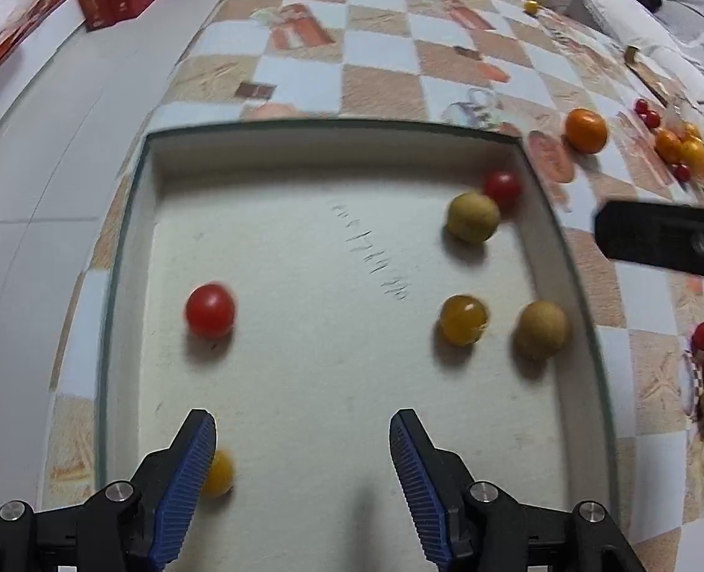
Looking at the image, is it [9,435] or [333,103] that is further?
[9,435]

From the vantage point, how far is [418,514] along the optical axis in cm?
8.3

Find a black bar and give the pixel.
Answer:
(696, 248)

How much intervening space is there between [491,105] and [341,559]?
1.029 ft

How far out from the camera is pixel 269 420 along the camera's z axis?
0.486ft

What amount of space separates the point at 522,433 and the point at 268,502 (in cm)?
12.0

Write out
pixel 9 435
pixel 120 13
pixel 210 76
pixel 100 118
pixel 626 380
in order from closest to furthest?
pixel 626 380, pixel 210 76, pixel 9 435, pixel 100 118, pixel 120 13

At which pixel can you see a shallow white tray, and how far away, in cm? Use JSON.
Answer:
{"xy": [125, 266], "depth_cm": 14.5}

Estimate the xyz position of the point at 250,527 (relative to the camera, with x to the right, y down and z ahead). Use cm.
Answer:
(-3.9, 9.7, 12.8)

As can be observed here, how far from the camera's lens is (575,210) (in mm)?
231

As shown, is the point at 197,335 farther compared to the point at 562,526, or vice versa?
the point at 197,335

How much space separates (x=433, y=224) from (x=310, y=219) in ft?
0.215

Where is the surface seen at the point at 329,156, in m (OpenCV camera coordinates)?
(-0.011, -0.072, 0.203)

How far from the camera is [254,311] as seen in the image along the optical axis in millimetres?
168

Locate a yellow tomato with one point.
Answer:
(216, 473)

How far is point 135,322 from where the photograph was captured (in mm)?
151

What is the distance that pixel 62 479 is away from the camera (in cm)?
12.2

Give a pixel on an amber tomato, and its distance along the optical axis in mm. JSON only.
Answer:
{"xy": [463, 320], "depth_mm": 161}

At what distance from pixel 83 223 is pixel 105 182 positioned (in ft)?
0.451

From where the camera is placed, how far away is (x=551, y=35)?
1.207 ft

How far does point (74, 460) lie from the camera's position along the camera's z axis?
127 mm

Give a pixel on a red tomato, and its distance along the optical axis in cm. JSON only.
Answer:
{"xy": [501, 185], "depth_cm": 20.4}
